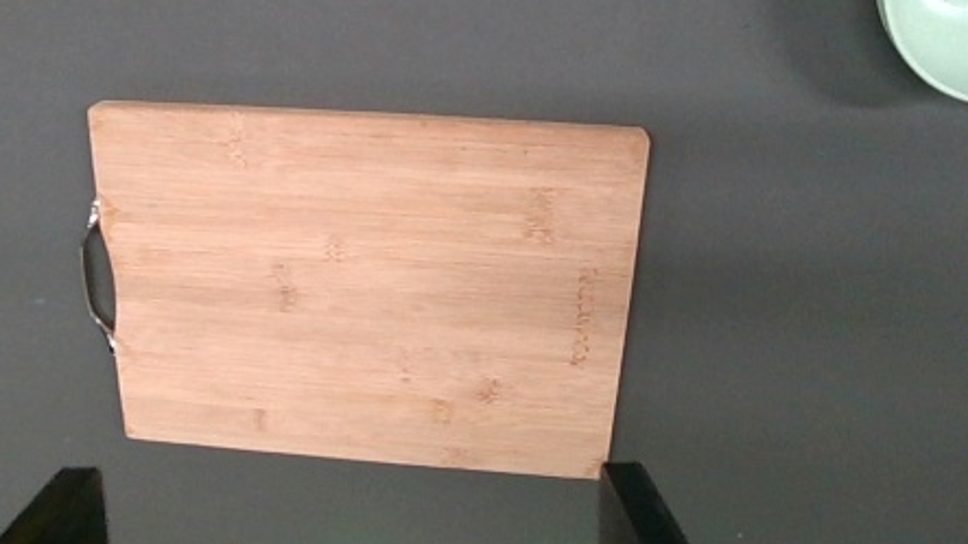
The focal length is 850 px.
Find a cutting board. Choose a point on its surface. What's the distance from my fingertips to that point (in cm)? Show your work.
Where the fingertips would meet: pixel (355, 519), depth: about 16.4 cm
Cutting board: pixel (370, 289), depth: about 52.9 cm
Forward = object depth - fingertip depth = 52.9 - 16.4 = 36.5 cm
Right of the fingertips: about -1.4 cm
Down from the fingertips: about -0.6 cm
Distance = sqrt(forward^2 + right^2 + down^2) = sqrt(36.5^2 + (-1.4)^2 + (-0.6)^2) = 36.5 cm
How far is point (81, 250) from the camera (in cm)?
55.3
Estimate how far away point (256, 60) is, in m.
0.50
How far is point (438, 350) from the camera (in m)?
0.54
